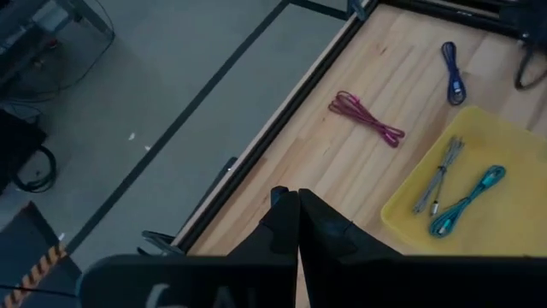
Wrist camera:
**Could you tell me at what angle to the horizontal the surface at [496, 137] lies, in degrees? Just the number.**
10

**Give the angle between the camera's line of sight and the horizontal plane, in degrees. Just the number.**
63

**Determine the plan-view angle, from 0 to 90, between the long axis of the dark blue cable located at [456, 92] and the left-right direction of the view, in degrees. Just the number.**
82

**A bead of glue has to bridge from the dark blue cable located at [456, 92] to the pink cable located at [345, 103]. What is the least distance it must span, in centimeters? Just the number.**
11.2

